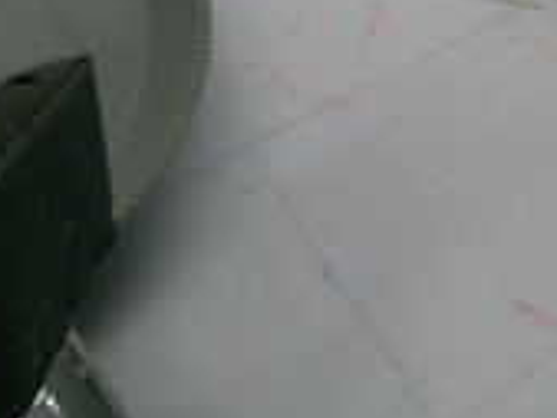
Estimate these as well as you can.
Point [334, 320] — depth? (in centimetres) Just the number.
18.2
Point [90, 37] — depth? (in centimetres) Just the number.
21.1
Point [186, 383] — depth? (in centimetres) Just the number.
17.4
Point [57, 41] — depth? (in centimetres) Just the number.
21.0
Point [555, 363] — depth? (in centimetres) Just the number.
18.0
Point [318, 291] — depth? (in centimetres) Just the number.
18.5
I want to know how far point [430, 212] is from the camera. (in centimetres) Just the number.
19.6
